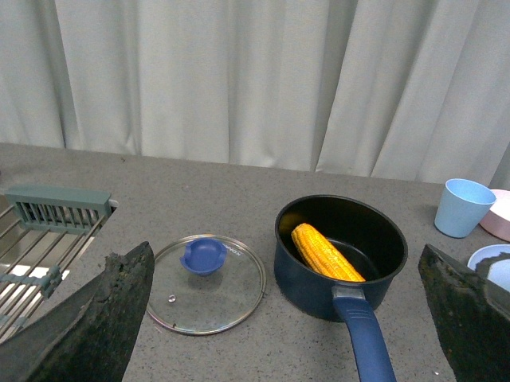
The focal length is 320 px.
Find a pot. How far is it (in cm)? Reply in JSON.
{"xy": [363, 234], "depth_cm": 47.8}
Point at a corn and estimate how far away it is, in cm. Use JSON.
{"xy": [323, 258], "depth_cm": 40.7}
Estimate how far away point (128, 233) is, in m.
0.516
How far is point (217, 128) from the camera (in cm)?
67.7
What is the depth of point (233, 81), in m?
0.630
